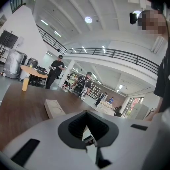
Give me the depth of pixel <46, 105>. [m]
0.356 m

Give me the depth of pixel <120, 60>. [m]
1.796 m

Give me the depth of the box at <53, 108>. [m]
0.352 m

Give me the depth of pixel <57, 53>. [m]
4.121 m

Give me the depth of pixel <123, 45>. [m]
2.174 m

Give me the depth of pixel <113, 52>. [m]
2.281 m

